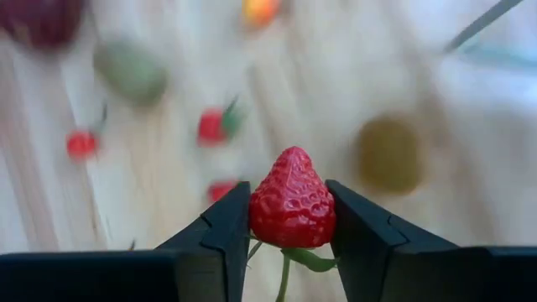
**Question:** The strawberry located at x=292, y=200: how wide? Measure in meters. Roughly is fine.
**Answer:** 0.03 metres

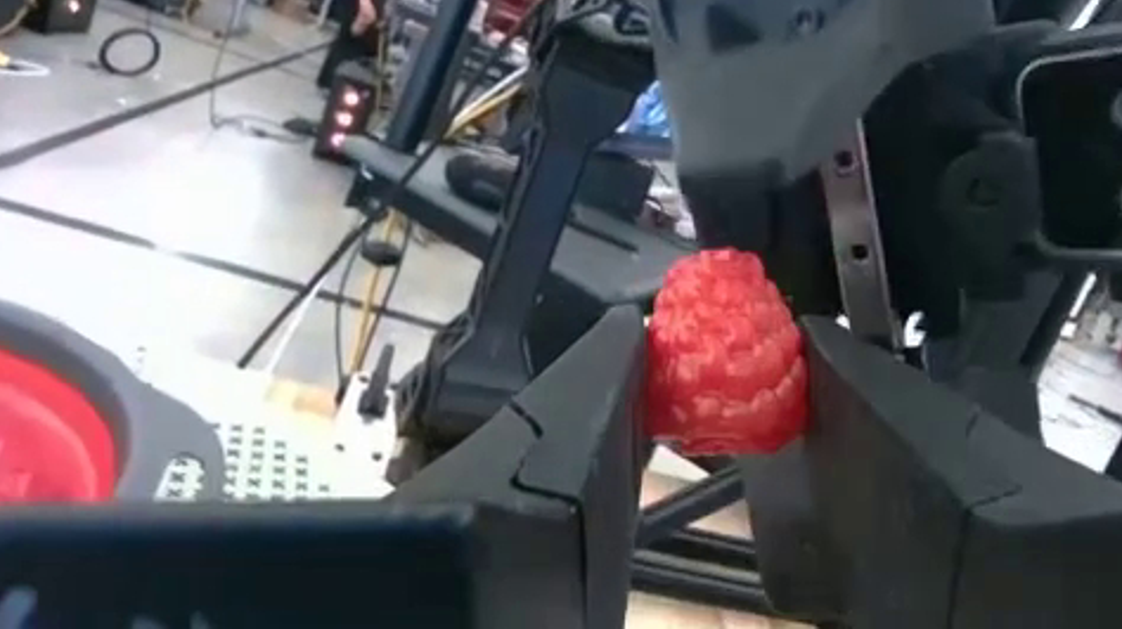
**Question:** The raspberry located at x=723, y=351: how wide? Measure in meters. Roughly is fine.
**Answer:** 0.02 metres

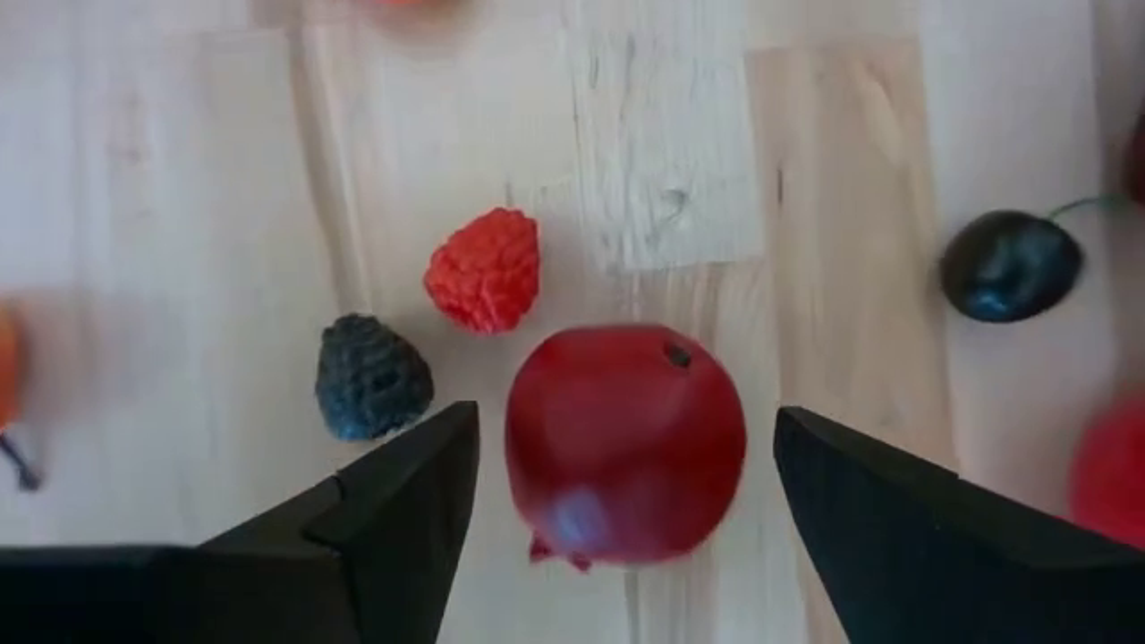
**Question:** The small dark-red round fruit located at x=625, y=444: how wide? Measure in meters. Roughly is fine.
**Answer:** 0.04 metres

